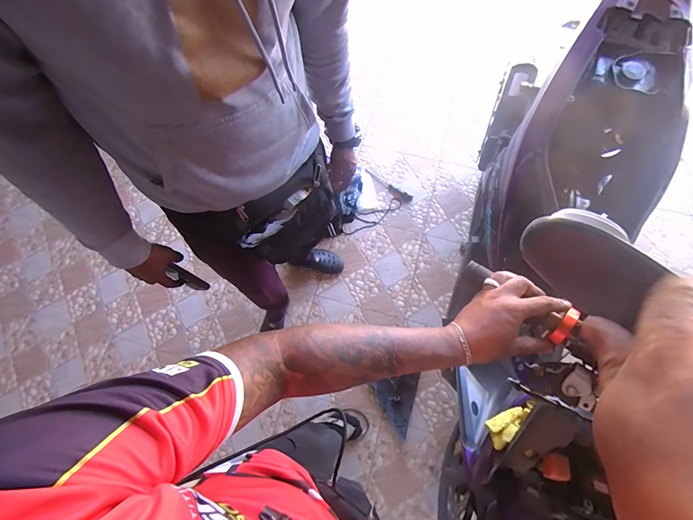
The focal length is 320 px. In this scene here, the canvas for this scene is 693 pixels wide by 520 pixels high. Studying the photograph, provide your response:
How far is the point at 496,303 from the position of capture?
0.402 meters

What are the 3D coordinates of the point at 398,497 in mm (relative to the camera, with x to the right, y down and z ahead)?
(190, 861, 1177)

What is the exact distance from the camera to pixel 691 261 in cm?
138.7

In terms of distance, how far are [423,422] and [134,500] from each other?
1243mm

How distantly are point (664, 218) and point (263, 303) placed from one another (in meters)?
1.805

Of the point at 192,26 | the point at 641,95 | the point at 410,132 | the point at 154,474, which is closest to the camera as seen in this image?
the point at 154,474

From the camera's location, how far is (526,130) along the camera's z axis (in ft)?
2.958

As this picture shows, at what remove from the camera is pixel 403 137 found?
5.484ft

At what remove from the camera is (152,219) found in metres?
1.367

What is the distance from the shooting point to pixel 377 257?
1.441 m

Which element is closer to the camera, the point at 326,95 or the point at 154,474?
the point at 154,474

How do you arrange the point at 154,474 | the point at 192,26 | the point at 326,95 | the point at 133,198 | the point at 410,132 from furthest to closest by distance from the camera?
the point at 410,132
the point at 133,198
the point at 326,95
the point at 192,26
the point at 154,474

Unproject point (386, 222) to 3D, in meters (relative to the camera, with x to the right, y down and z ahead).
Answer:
(0.184, -0.169, 1.486)

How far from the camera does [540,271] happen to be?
0.314m

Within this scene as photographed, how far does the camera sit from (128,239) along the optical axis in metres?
0.527

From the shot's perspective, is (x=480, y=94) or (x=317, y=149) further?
(x=480, y=94)

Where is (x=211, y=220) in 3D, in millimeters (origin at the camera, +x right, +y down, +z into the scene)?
(-261, -77, 630)

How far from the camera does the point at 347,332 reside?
0.393 m

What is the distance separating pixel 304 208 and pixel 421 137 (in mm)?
1273

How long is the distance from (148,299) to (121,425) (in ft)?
4.199

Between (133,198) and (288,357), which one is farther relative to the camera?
(133,198)

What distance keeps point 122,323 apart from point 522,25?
7.432 ft

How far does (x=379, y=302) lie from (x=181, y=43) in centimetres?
118.6
